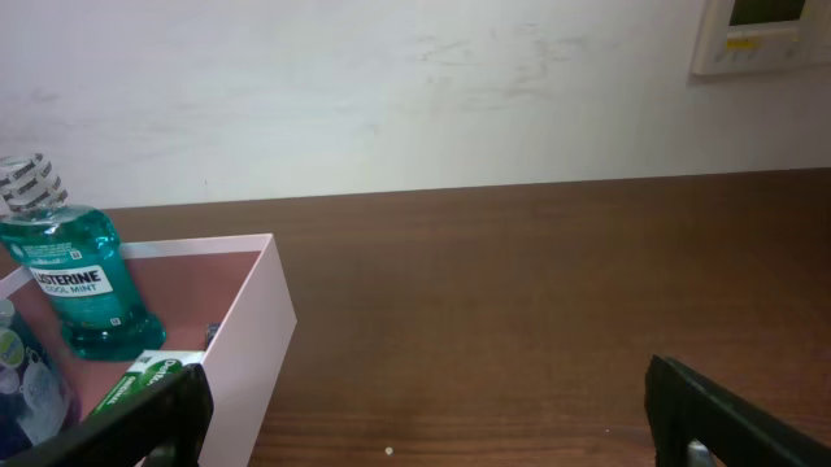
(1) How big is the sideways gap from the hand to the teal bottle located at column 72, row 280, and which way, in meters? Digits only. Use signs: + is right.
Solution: -0.254
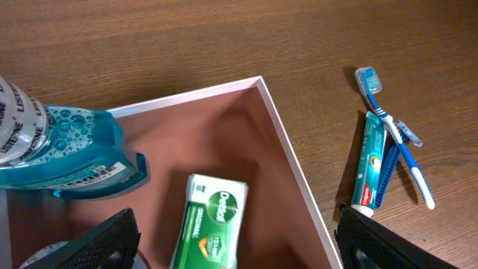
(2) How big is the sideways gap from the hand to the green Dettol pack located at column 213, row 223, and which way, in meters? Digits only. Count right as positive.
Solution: -0.023
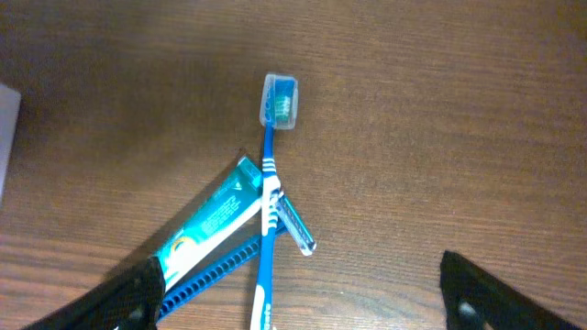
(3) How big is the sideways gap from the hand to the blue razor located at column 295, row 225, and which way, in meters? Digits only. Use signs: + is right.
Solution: 0.003
